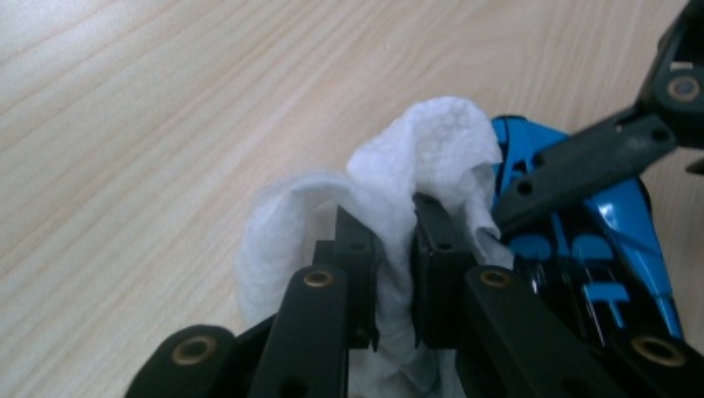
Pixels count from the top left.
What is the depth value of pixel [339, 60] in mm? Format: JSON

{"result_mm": 138}

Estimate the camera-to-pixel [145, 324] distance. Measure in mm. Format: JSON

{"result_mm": 96}

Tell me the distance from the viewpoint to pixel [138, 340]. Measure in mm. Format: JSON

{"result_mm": 95}

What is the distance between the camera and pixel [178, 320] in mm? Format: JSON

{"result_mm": 98}

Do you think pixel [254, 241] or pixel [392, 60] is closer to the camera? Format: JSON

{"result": "pixel [254, 241]"}

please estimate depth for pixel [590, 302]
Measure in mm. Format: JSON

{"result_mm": 83}

